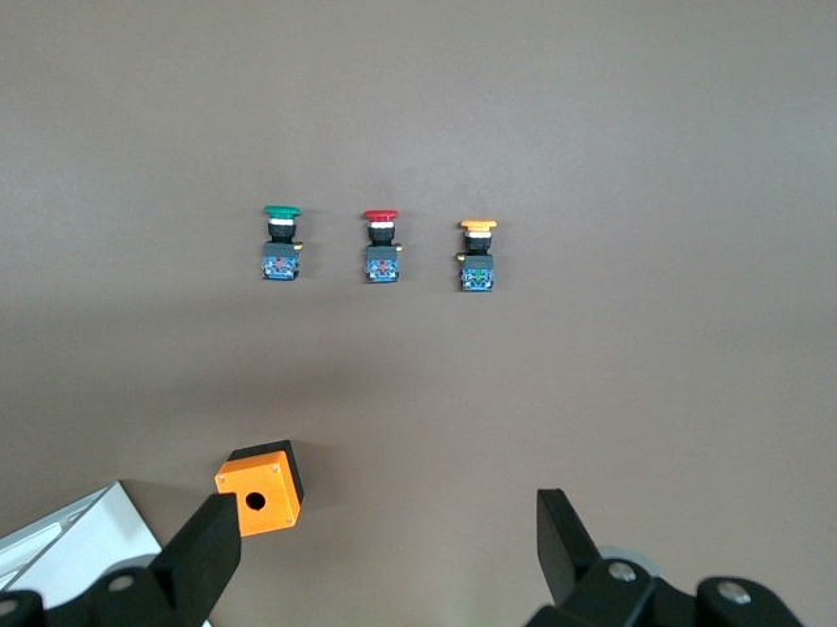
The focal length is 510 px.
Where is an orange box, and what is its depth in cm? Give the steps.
Position in the image: (263, 476)
Edge pixels: (250, 447), (269, 531)
Size in the image = √((269 - 250)² + (531 - 447)²) = 86 px
Actual size ≈ 9.7 cm
Depth = focal length × actual size / size in the image = 510 × 9.7 / 86 = 57.5 cm
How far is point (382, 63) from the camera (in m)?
0.532
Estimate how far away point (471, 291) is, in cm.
57.9
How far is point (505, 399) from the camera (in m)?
0.608
